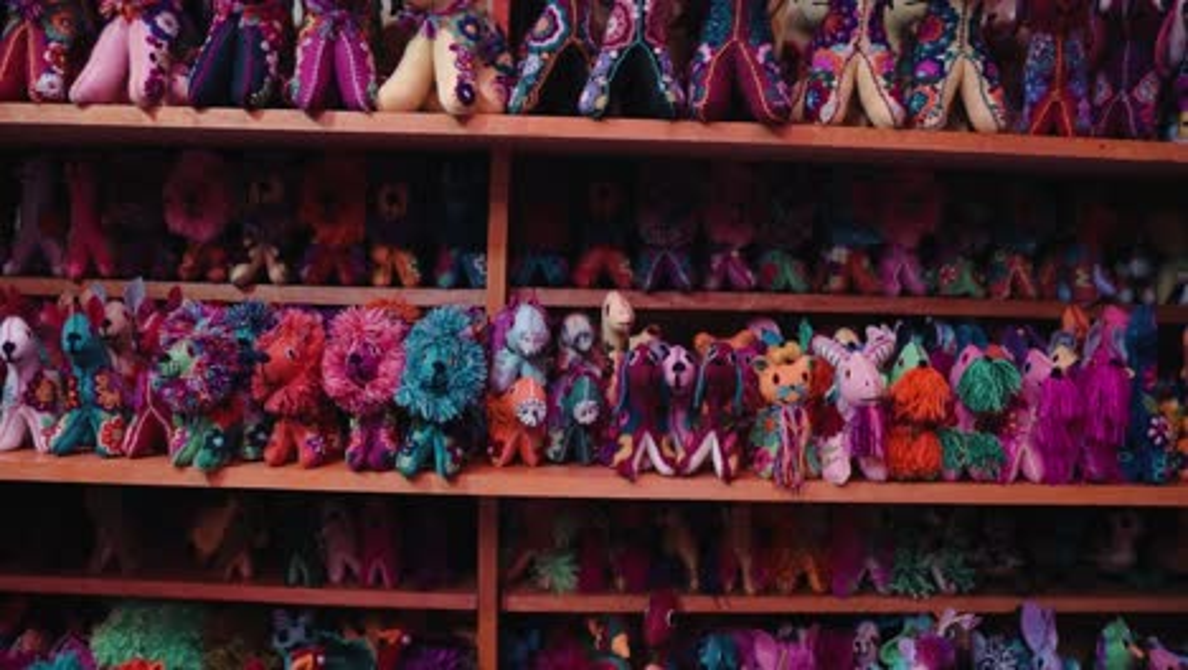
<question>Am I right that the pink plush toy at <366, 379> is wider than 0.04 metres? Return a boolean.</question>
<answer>true</answer>
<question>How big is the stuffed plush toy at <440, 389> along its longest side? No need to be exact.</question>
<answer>0.2 metres</answer>
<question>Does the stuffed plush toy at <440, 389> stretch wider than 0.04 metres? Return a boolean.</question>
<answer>true</answer>
